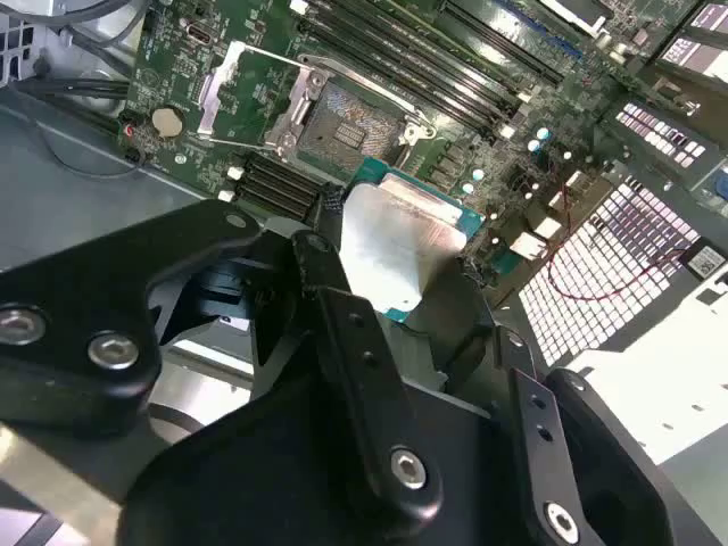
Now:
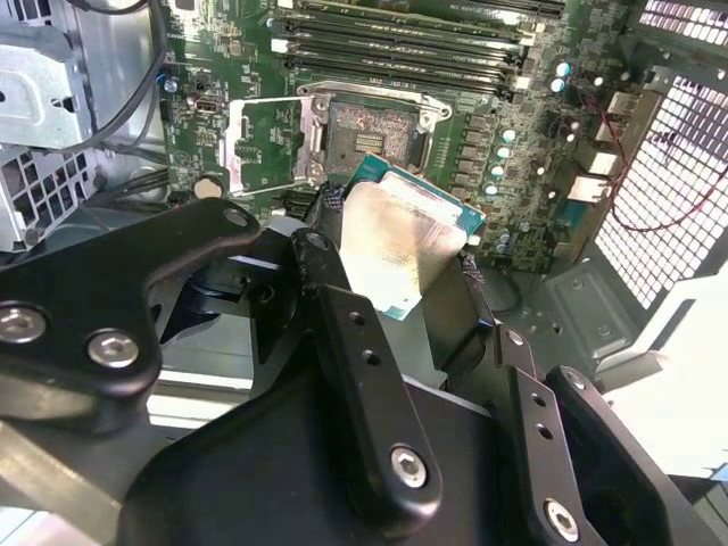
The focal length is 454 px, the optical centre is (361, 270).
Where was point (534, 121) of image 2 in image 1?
[502, 169]
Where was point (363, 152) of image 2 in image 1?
[340, 141]
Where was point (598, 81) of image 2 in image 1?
[567, 155]
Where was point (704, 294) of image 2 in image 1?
[602, 366]
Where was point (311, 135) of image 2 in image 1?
[296, 106]
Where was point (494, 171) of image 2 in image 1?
hidden
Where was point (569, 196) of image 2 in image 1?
[511, 246]
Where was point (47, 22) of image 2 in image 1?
out of view
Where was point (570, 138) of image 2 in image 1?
[528, 195]
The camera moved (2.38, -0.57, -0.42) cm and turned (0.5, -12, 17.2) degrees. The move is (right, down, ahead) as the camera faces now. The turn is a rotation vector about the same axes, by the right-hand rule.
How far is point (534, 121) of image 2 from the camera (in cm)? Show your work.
In image 1: (502, 169)
Lens distortion: small
Without the rotation = (502, 169) rotated by (-0.5, 12, -17.2) degrees = (573, 110)
Parallax in x = 573 - 534 = 39 px
Pixels from centre = 573 - 361 = 212 px
Depth = (focal length · move right - pixels from centre · move ahead) / parallax = (454 · 2.38 - 212 · (-0.42)) / 39 = (1080.52 - (-89.04)) / 39 = 1169.56 / 39 = 30.0 cm
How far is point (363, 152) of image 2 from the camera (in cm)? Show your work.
In image 1: (340, 141)
Lens distortion: small
Without the rotation = (340, 141) rotated by (-0.5, 12, -17.2) degrees = (397, 143)
Parallax in x = 397 - 363 = 34 px
Pixels from centre = 397 - 361 = 36 px
Depth = (focal length · move right - pixels from centre · move ahead) / parallax = (454 · 2.38 - 36 · (-0.42)) / 34 = (1080.52 - (-15.12)) / 34 = 1095.64 / 34 = 32.2 cm
